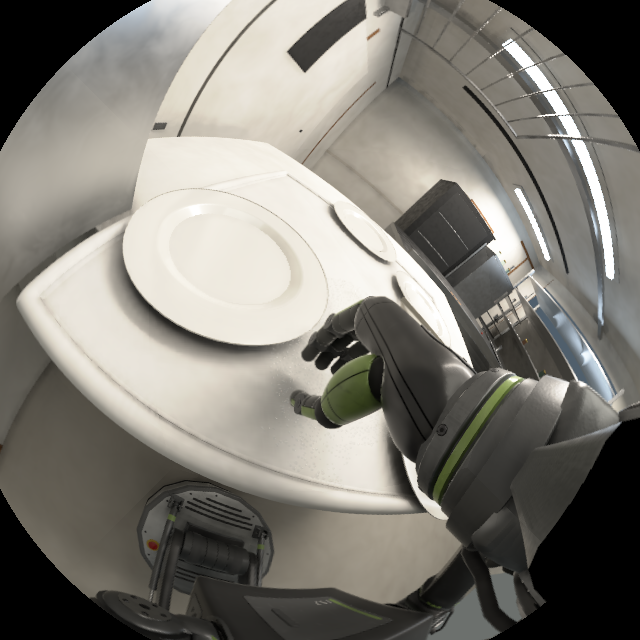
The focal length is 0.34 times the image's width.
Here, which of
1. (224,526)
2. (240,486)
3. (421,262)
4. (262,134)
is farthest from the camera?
(421,262)

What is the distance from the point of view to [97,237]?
0.419ft

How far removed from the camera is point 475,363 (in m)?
2.107

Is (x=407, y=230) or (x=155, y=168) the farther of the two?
(x=407, y=230)

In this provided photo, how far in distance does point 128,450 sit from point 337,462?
1.011m

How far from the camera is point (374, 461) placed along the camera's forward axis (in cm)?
20.7

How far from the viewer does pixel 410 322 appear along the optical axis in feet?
0.345

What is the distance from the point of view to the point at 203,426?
5.28 inches

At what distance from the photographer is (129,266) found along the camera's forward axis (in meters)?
0.138

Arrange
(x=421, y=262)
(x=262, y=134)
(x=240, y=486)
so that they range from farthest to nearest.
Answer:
1. (x=421, y=262)
2. (x=262, y=134)
3. (x=240, y=486)

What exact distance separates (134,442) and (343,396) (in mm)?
1077

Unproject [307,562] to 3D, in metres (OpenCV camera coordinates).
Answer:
(-0.067, 1.299, 0.640)

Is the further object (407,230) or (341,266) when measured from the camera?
(407,230)

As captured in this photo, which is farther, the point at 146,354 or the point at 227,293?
the point at 227,293

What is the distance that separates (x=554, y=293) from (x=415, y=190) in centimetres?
355.8

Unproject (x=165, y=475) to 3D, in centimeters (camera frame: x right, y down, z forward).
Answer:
(-67.0, 67.4, 60.4)

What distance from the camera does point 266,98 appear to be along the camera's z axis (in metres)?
0.739

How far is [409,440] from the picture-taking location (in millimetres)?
67

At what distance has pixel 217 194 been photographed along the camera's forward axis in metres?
0.283

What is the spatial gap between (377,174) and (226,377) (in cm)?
404.5

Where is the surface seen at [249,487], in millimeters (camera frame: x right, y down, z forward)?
(-51, 121, 120)

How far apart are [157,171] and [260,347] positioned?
430mm

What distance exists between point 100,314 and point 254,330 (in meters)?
0.147
